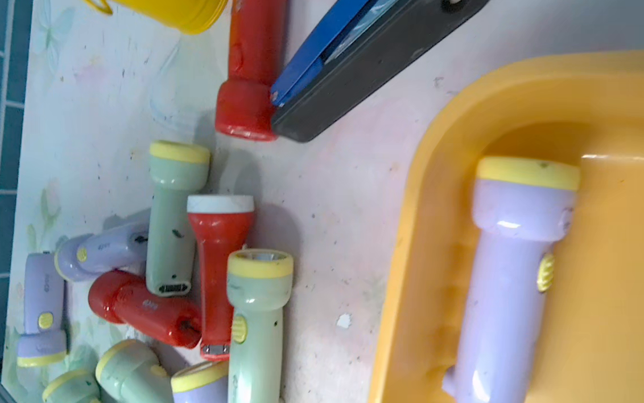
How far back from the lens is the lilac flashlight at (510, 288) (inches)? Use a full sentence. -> The estimated depth of the lilac flashlight at (510, 288) from the camera is 7 inches.
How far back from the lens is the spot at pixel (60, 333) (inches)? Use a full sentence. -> The estimated depth of the spot at pixel (60, 333) from the camera is 20 inches.
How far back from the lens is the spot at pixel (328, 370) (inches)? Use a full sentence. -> The estimated depth of the spot at pixel (328, 370) from the camera is 11 inches.
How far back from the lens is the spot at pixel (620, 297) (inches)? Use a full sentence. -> The estimated depth of the spot at pixel (620, 297) from the camera is 7 inches.
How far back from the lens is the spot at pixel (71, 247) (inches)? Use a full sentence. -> The estimated depth of the spot at pixel (71, 247) from the camera is 16 inches.
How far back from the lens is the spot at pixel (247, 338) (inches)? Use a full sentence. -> The estimated depth of the spot at pixel (247, 338) from the camera is 11 inches.
